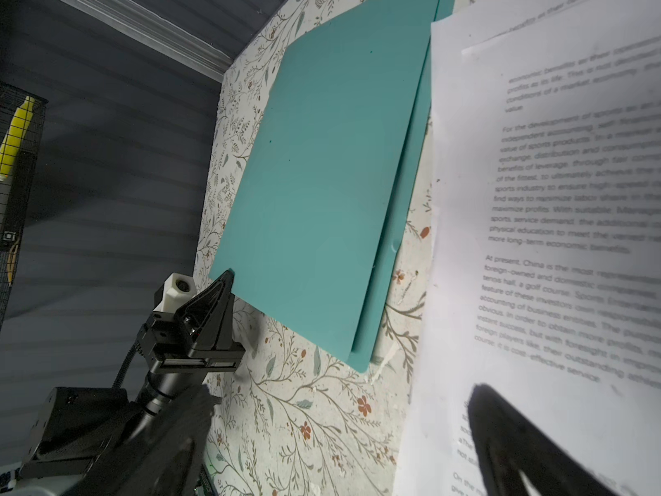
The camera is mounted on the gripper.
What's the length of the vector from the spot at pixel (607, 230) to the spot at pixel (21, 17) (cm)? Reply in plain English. It's about 85.1 centimetres.
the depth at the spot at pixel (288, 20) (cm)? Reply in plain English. 41.9 centimetres or so.
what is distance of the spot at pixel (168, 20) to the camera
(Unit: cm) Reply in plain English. 59.8 centimetres from the camera.
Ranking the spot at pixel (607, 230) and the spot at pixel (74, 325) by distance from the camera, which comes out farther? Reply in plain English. the spot at pixel (74, 325)
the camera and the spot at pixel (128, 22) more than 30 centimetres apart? Yes
